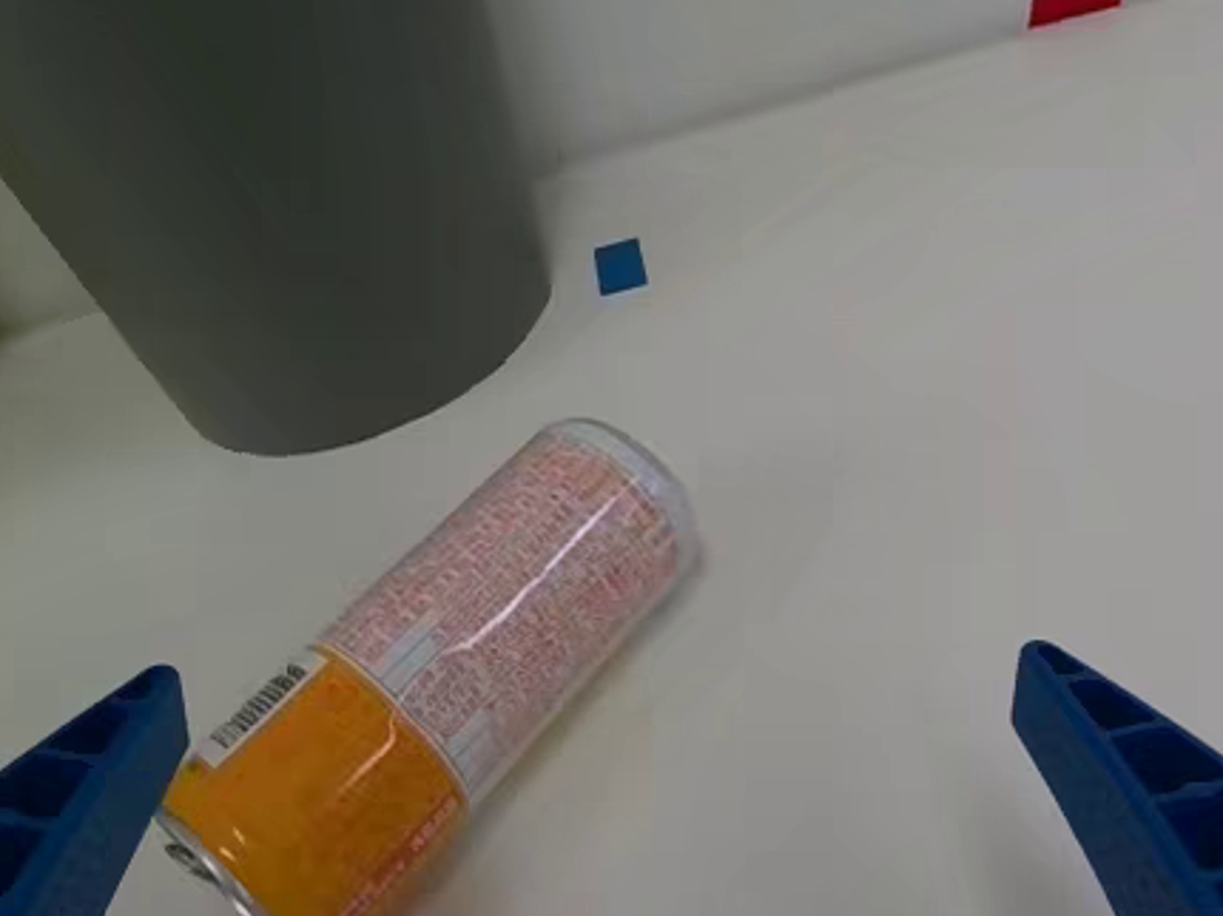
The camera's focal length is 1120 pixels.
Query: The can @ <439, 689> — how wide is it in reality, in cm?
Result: I'd put it at 5.0 cm.
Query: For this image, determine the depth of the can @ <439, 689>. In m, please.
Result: 0.236 m from the camera.
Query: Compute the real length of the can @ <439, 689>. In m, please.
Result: About 0.132 m.
